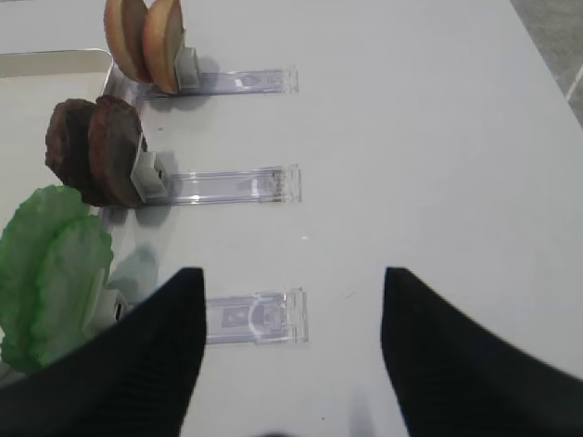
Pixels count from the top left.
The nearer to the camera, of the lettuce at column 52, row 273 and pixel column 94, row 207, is the lettuce at column 52, row 273.
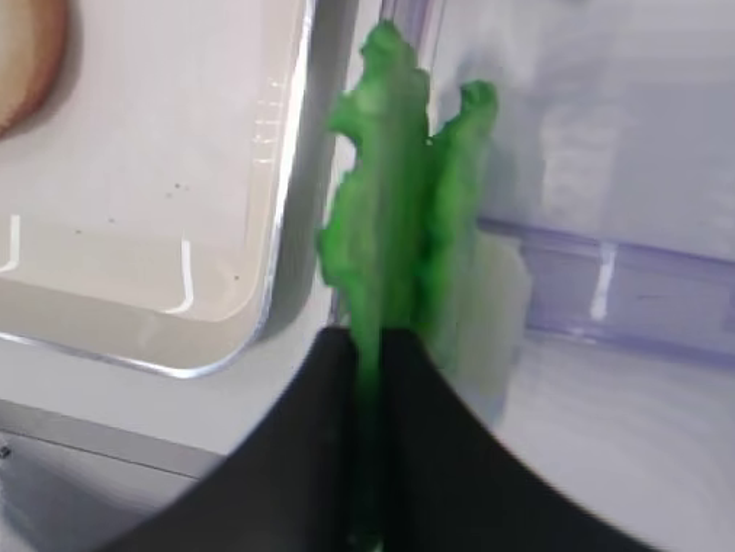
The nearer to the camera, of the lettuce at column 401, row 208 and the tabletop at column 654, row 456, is the lettuce.
